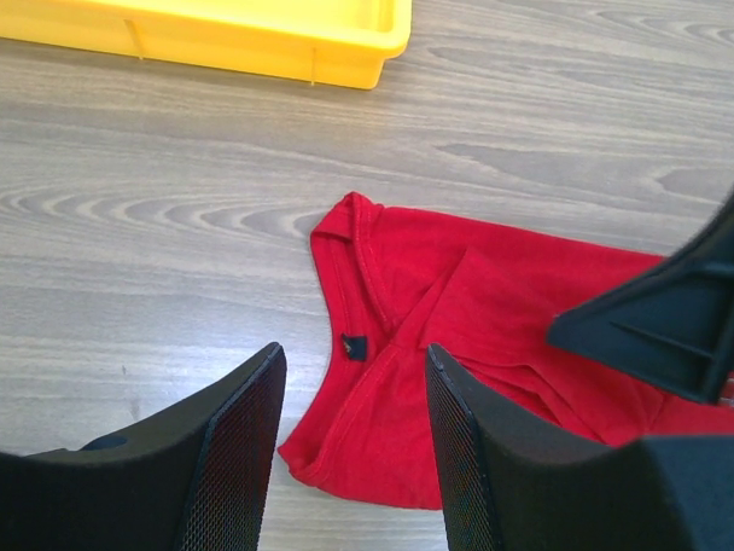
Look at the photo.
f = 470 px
**Question:** Distance from the end of the fingers to the red cloth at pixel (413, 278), please.
A: 185 mm B: 105 mm
**Answer:** A: 185 mm

**Question:** Looking down the gripper's axis, how far ahead of the tips is the yellow tray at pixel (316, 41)?
A: 103 mm B: 248 mm C: 160 mm
**Answer:** B: 248 mm

**Question:** Compute the lateral displacement of the yellow tray from the center of the fingertips.
A: 30 mm left B: 30 mm right
**Answer:** A: 30 mm left

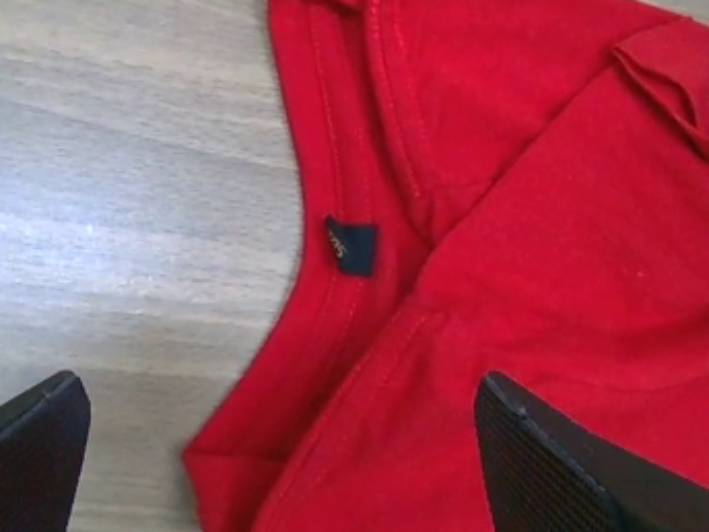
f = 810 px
**Question:** Distance from the end of the fingers to the red cloth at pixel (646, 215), please.
A: 310 mm B: 558 mm C: 172 mm D: 1005 mm
**Answer:** C: 172 mm

